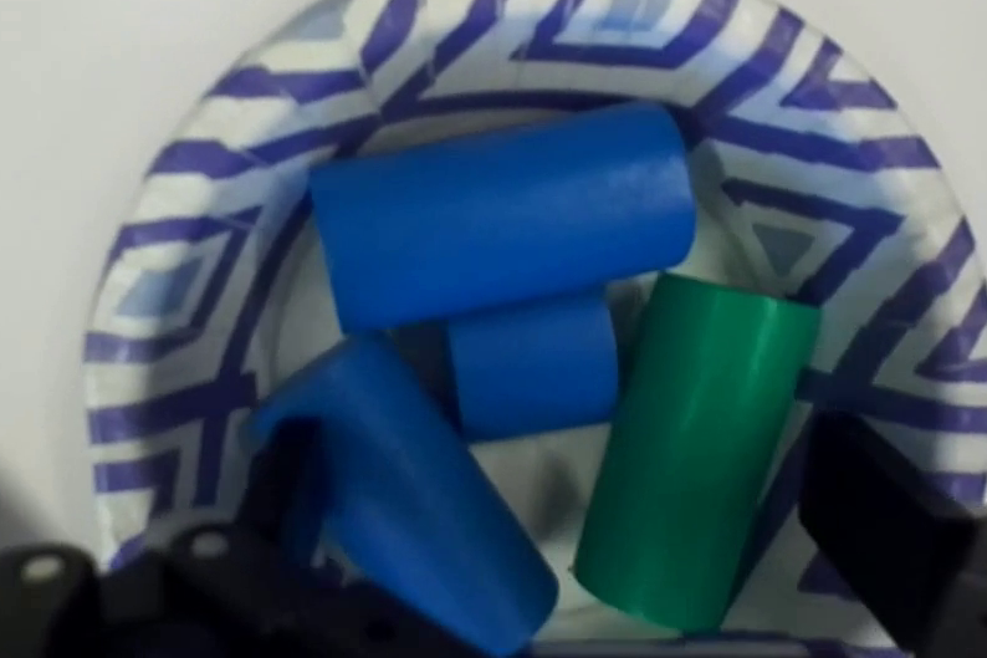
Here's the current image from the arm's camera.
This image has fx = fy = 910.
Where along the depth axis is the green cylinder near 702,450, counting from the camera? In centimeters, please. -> Approx. 16.0 cm.
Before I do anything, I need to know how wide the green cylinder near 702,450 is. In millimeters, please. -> Approx. 29 mm.
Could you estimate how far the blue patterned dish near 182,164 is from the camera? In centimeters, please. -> Approx. 14.2 cm.
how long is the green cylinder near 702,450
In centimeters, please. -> Approx. 6.1 cm.
